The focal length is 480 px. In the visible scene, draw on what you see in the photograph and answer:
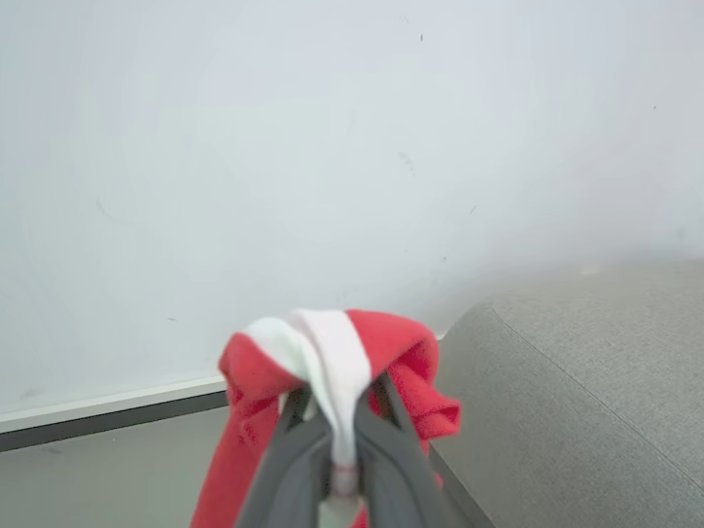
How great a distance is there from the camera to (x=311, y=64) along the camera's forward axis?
2.016 feet

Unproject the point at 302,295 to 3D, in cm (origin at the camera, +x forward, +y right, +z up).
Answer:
(76.8, -7.9, -5.2)

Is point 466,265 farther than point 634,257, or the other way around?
point 634,257

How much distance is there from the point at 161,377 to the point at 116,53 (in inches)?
17.84

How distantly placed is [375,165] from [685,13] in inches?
24.04

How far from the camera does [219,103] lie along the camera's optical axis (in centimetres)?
58.3

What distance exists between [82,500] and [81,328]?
25.1 cm

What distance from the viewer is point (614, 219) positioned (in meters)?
1.048

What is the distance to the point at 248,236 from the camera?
0.678 metres

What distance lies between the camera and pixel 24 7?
0.460m

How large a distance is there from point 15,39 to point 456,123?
0.567m

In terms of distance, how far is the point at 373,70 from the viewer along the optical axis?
655 millimetres

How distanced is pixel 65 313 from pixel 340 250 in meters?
0.404

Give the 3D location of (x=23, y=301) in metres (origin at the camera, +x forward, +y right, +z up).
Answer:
(0.573, -0.414, -0.047)

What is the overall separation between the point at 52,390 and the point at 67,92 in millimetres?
409

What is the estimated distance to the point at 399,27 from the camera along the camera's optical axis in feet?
2.114

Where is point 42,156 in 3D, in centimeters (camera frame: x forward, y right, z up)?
(51.9, -34.2, 12.0)

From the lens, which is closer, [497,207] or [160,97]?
[160,97]

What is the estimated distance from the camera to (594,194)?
3.211 ft

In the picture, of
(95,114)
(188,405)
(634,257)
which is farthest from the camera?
(634,257)

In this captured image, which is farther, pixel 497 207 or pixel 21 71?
pixel 497 207

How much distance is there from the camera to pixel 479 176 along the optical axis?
2.697 feet

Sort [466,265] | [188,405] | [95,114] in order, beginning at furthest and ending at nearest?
[466,265] → [188,405] → [95,114]
